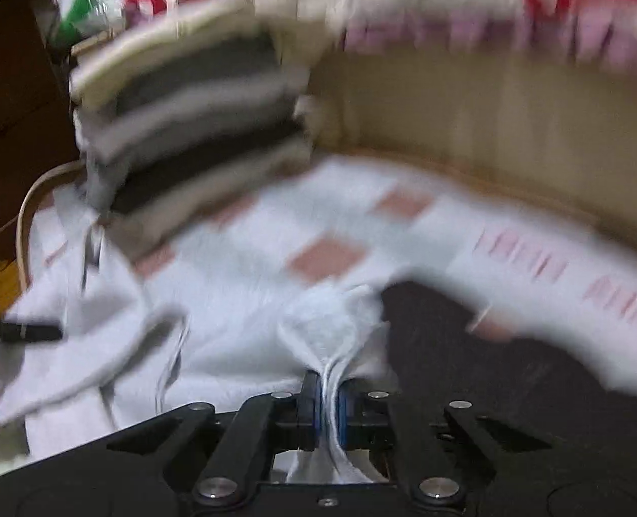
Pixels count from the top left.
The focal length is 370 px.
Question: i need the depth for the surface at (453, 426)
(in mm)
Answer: Around 77 mm.

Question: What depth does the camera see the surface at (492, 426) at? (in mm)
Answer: 75 mm from the camera.

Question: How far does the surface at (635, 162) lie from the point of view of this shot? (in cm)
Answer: The surface at (635, 162) sits about 27.9 cm away.

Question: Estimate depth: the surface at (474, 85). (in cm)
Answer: The camera is 40.6 cm from the surface at (474, 85).

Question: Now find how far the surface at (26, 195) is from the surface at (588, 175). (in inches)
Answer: That's roughly 39.0 in.

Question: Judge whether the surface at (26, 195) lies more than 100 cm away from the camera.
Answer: No

